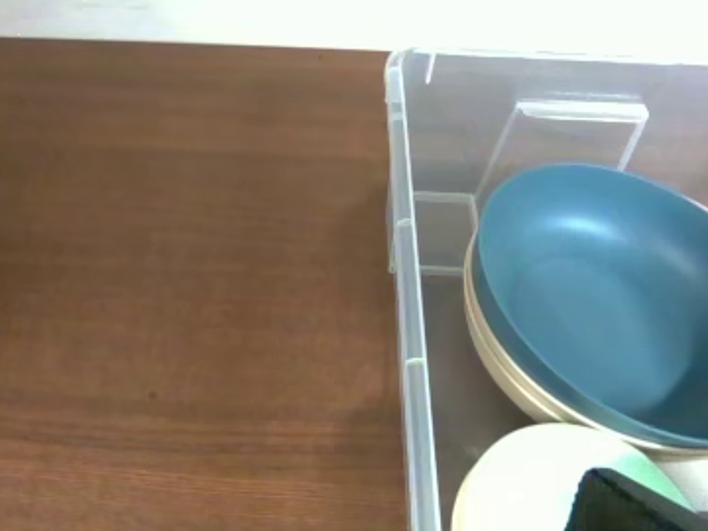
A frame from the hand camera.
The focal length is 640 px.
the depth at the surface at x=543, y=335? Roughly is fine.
17in
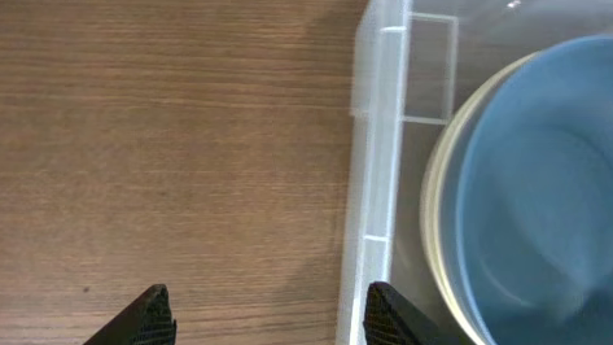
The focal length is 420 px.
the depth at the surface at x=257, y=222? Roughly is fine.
12in
